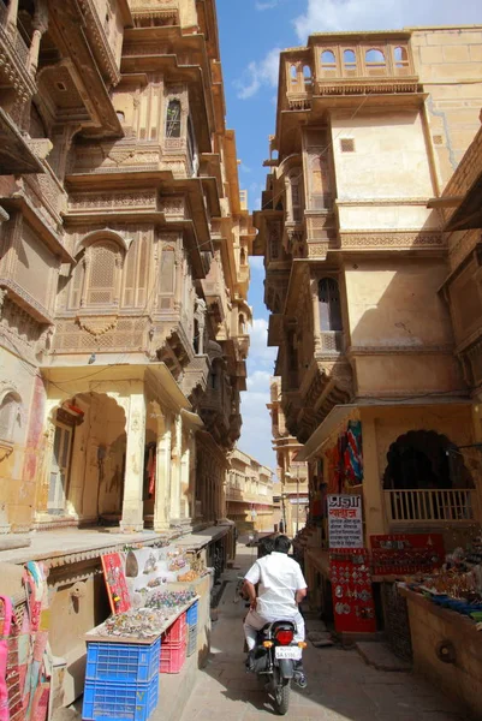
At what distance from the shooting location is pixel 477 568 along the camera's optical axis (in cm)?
621

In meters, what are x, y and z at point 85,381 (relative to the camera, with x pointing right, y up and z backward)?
(-3.82, -0.52, -11.66)

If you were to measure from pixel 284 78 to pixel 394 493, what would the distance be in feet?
46.9

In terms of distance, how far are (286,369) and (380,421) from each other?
8198mm

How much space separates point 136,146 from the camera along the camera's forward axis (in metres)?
13.9

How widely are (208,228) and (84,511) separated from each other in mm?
9583

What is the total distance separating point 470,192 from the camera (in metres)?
7.77

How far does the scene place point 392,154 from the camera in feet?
47.3

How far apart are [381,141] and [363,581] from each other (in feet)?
40.8

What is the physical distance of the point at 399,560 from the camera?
399 inches

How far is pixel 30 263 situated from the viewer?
417 inches

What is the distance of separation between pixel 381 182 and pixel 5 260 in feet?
34.6

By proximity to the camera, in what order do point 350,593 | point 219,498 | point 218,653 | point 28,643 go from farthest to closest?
point 219,498 → point 350,593 → point 218,653 → point 28,643

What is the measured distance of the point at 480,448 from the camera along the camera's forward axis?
35.9 ft

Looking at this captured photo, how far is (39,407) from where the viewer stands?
1126 centimetres

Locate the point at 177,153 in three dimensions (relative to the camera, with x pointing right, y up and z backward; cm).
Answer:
(-191, 620, -1416)

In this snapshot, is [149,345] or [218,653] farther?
[149,345]

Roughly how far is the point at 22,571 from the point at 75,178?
1164 cm

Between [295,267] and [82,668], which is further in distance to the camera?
[295,267]

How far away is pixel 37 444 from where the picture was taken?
36.3 ft

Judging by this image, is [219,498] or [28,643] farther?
[219,498]

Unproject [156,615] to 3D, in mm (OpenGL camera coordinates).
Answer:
(-920, -2792, -5172)

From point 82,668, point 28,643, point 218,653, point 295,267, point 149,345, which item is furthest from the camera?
point 295,267
